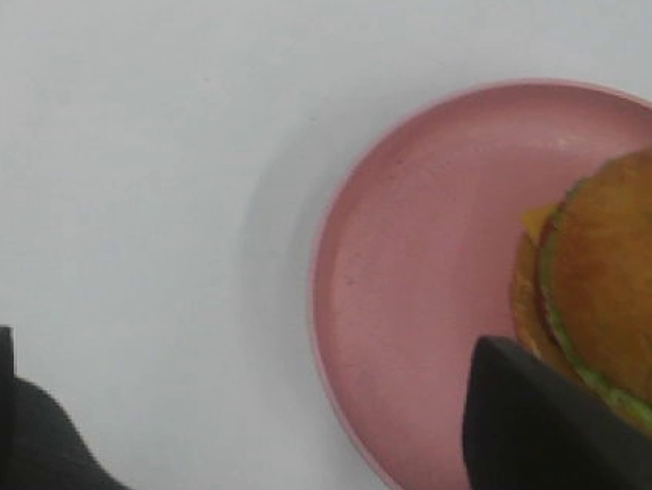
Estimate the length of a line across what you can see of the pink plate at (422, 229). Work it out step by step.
Actual span ≈ 18.8 cm
Edge pixels: (368, 459), (566, 82)
Span in pixels = √((566 - 368)² + (459 - 82)²) = 426 px
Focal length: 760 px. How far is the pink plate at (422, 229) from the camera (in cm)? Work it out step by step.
Depth = focal length · actual span / span in pixels = 760 · 18.8 / 426 = 33.5 cm
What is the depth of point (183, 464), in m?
0.32
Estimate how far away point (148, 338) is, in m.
0.34
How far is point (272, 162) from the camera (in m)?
0.37
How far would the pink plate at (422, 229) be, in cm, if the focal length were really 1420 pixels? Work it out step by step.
Depth = focal length · actual span / span in pixels = 1420 · 18.8 / 426 = 62.7 cm
